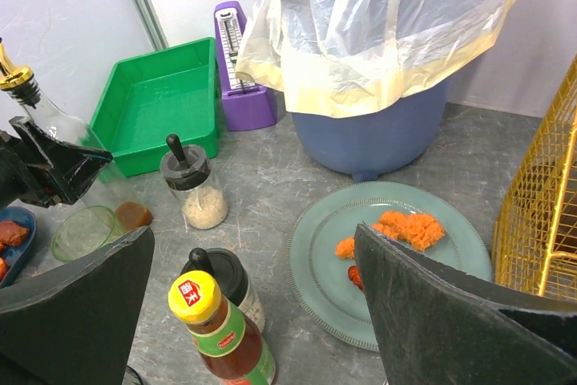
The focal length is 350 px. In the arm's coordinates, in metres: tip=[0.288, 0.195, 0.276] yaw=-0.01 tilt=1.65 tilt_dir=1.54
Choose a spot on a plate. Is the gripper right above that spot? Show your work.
Plate: pixel (331, 298)
Where the gripper would land: below the picture
Error right in the picture ≈ 0.036 m
Error up in the picture ≈ 0.091 m
Picture right, in the arm's axes = (cos(yaw), sin(yaw)) = (cos(-0.01), sin(-0.01)) = (1.000, -0.010)
Picture up, in the arm's axes = (-sin(yaw), cos(yaw)) = (0.010, 1.000)
Move = error right · picture right + error up · picture up = 0.036 · (1.000, -0.010) + 0.091 · (0.010, 1.000) = (0.037, 0.091) m
Goal = tip + move = (0.288, 0.195) + (0.037, 0.091) = (0.325, 0.286) m
Distance to move = √(0.037² + 0.091²) = 0.098 m
Lined up (within 0.02 m)? 0.098 ≥ 0.02, so no
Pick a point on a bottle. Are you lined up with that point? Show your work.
Bottle: pixel (227, 338)
Where the gripper would land: below the picture
Error right in the picture ≈ -0.044 m
Error up in the picture ≈ 0.005 m
Picture right, in the arm's axes = (cos(yaw), sin(yaw)) = (cos(-0.01), sin(-0.01)) = (1.000, -0.010)
Picture up, in the arm's axes = (-sin(yaw), cos(yaw)) = (0.010, 1.000)
Move = error right · picture right + error up · picture up = -0.044 · (1.000, -0.010) + 0.005 · (0.010, 1.000) = (-0.044, 0.005) m
Goal = tip + move = (0.288, 0.195) + (-0.044, 0.005) = (0.244, 0.200) m
Distance to move = √((-0.044)² + 0.005²) = 0.044 m
Lined up (within 0.02 m)? 0.044 ≥ 0.02, so no
